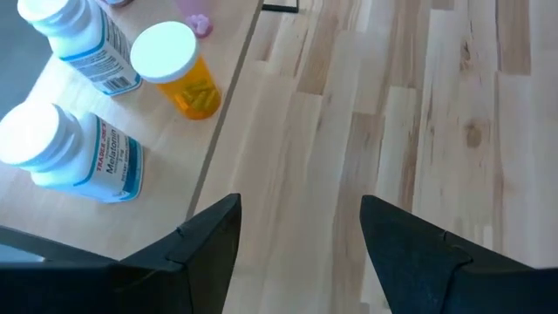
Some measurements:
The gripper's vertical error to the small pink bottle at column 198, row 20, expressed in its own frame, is 9 cm up.
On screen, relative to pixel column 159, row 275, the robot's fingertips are higher.
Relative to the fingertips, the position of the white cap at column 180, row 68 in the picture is higher.
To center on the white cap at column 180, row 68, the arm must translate left.
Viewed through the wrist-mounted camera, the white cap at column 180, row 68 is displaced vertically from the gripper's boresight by 5 cm up.
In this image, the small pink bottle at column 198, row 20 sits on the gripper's left.
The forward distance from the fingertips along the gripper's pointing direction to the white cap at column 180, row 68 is 9 cm.
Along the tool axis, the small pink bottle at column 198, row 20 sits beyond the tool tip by 20 cm.
